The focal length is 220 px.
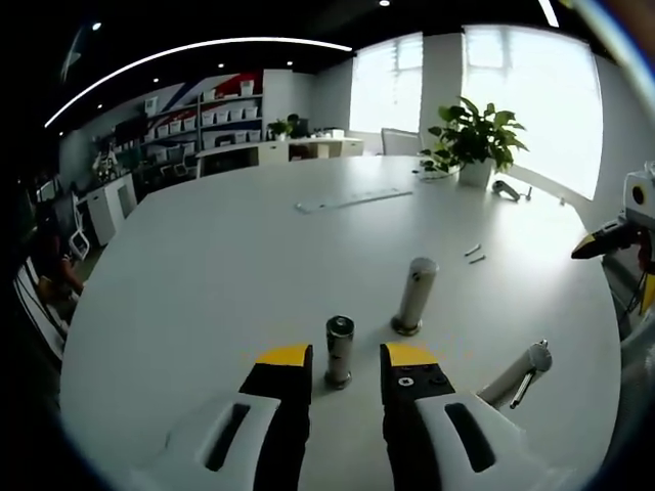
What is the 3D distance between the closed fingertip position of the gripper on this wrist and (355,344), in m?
0.046

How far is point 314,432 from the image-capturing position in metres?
0.097

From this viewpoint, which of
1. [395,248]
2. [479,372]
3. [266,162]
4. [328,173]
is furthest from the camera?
[266,162]

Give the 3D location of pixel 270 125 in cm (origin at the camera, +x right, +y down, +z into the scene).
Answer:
(-107.2, -186.7, 272.4)

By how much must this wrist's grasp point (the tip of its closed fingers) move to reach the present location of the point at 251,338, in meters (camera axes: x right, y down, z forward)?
(-0.078, 0.013, 0.039)

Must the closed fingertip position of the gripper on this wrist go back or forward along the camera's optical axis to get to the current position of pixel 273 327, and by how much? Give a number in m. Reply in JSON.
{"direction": "forward", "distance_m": 0.051}

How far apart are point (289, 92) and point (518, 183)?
517.0 cm

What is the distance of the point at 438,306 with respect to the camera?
19.4 centimetres

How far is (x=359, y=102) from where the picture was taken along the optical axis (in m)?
3.434

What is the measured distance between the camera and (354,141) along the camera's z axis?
115.52 inches

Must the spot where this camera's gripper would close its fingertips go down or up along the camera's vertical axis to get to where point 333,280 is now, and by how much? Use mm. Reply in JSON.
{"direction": "up", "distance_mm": 27}

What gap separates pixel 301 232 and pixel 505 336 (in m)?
0.289

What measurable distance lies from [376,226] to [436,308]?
0.181m

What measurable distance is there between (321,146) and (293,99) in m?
2.357

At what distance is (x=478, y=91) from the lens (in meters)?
1.643

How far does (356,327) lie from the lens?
17.3 centimetres

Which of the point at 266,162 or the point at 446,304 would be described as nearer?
the point at 446,304

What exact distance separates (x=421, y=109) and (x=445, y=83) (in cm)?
56.1

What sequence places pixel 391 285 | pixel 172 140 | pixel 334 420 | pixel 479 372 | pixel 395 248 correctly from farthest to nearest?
pixel 172 140 → pixel 395 248 → pixel 391 285 → pixel 479 372 → pixel 334 420

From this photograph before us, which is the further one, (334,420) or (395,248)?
(395,248)

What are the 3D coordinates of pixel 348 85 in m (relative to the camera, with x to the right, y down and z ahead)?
(0.121, -3.345, 3.468)

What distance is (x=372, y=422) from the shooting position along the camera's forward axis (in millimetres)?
103

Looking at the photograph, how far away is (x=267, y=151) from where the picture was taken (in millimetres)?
2432

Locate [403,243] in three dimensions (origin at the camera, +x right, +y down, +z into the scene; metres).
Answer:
(0.086, -0.009, 0.296)

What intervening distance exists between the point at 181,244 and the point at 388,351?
1.076ft

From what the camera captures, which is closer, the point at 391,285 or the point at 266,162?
the point at 391,285

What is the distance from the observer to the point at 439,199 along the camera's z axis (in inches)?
19.39
